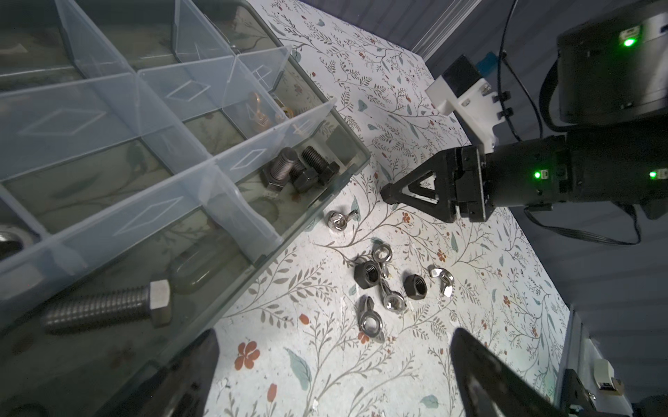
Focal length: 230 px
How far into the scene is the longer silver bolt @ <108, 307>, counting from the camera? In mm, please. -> 117 mm
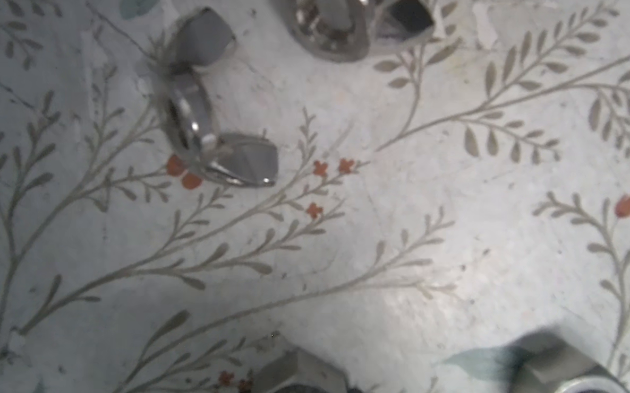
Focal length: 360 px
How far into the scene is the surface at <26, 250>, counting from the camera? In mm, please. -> 86 mm
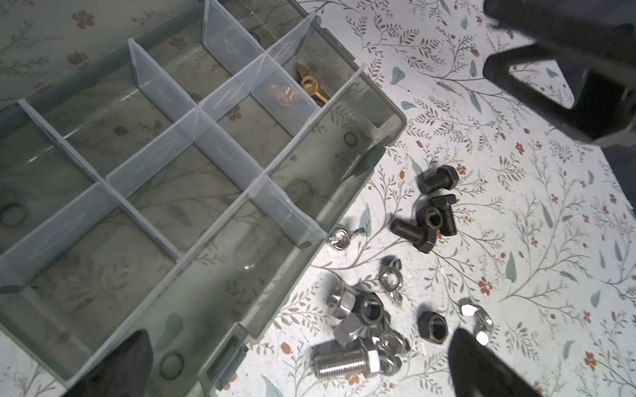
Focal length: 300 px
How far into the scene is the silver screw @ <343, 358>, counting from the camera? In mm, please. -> 241 mm
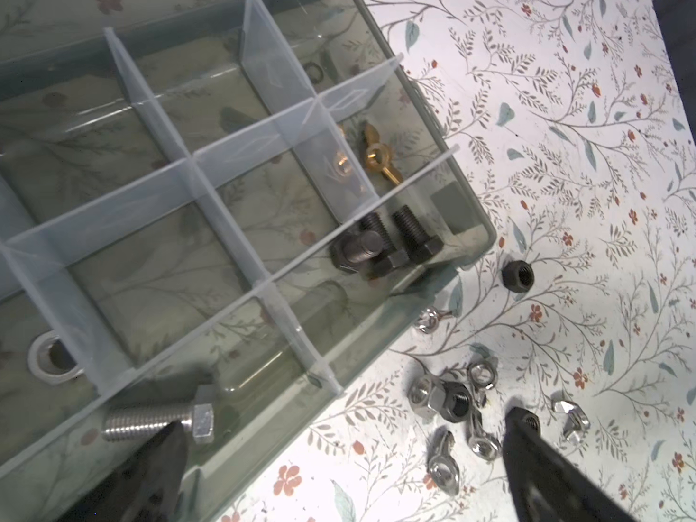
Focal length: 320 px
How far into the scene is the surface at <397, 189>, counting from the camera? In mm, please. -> 178 mm
